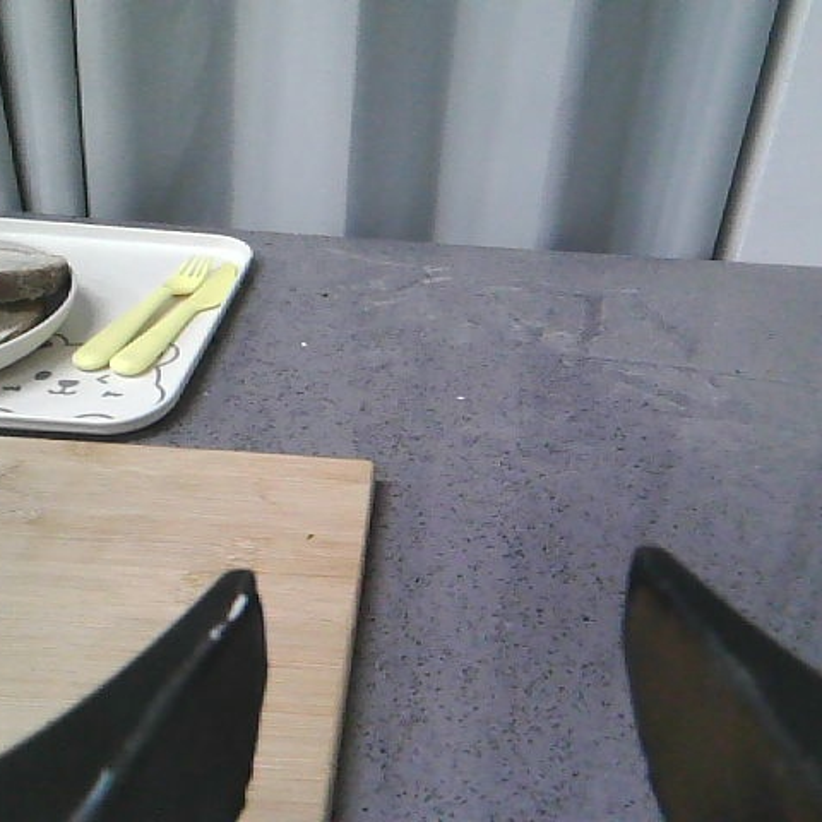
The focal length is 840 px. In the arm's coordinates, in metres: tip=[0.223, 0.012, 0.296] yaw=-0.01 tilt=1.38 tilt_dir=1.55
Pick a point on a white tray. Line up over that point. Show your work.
White tray: pixel (38, 394)
Where the gripper would land: below the image
Offset right in the image ≈ -0.225 m
Offset up in the image ≈ 0.332 m
Image right, in the arm's axes = (cos(yaw), sin(yaw)) = (cos(-0.01), sin(-0.01)) = (1.000, -0.010)
Image up, in the arm's axes = (-sin(yaw), cos(yaw)) = (0.010, 1.000)
Move = offset right × image right + offset up × image up = -0.225 × (1.000, -0.010) + 0.332 × (0.010, 1.000) = (-0.222, 0.334) m
New position = tip + move = (0.223, 0.012) + (-0.222, 0.334) = (0.001, 0.346) m
Length of the move = √((-0.222)² + 0.334²) = 0.401 m
Lined up to begin with (within 0.02 m)? 0.401 ≥ 0.02, so no
